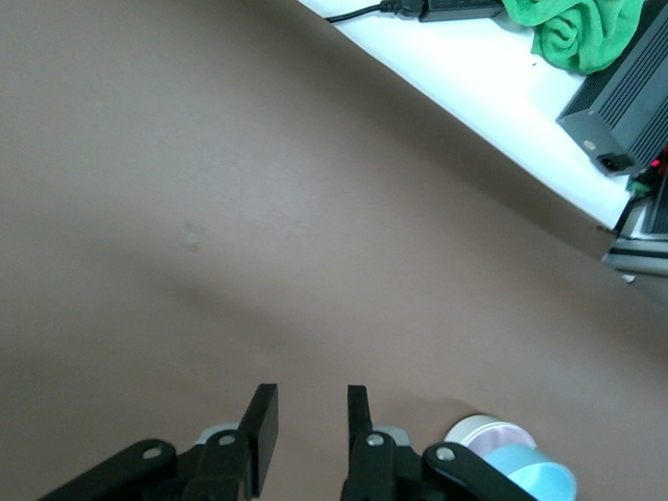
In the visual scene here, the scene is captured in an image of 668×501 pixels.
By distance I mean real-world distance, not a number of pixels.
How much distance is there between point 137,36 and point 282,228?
24.7cm

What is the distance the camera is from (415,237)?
1.634 feet

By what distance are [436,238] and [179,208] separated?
30.4cm

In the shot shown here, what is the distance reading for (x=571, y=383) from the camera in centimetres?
56.6

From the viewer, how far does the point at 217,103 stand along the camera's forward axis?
43.5 centimetres

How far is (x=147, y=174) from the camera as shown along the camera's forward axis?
1.393 feet

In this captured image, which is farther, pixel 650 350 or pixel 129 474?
pixel 650 350

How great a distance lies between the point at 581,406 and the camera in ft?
1.879

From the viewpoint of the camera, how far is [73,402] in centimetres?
42.3

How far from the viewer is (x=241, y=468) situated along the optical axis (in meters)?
0.103

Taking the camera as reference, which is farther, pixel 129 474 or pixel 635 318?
pixel 635 318

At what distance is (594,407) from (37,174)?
0.756m

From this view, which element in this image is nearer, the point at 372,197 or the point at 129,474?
the point at 129,474

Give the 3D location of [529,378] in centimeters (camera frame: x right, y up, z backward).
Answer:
(26.3, -16.9, -55.0)

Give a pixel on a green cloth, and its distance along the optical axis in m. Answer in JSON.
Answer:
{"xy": [579, 27], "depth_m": 0.498}

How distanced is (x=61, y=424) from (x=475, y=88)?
2.007 ft

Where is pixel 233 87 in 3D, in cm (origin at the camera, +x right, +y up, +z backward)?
(-11.3, 18.2, -43.7)

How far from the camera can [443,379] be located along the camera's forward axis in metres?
0.521
